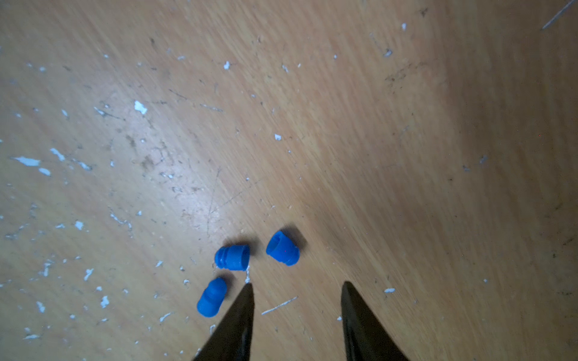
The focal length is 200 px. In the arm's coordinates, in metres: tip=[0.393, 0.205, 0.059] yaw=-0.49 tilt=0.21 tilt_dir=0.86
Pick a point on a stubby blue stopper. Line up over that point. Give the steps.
Stubby blue stopper: pixel (231, 257)
Going straight down, the gripper lands at: (291, 244)
Offset right in the image ≈ -0.039 m
Offset up in the image ≈ -0.006 m
Image right, in the arm's axes = (cos(yaw), sin(yaw)) = (cos(-0.49), sin(-0.49)) = (0.882, -0.471)
Image up, in the arm's axes = (-sin(yaw), cos(yaw)) = (0.471, 0.882)
Move = offset right × image right + offset up × image up = -0.039 × (0.882, -0.471) + (-0.006) × (0.471, 0.882) = (-0.037, 0.013) m
New position = tip + move = (0.393, 0.205) + (-0.037, 0.013) = (0.356, 0.218) m
Length of the move = √((-0.037)² + 0.013²) = 0.039 m
Lined up already (within 0.02 m)? 0.039 ≥ 0.02, so no
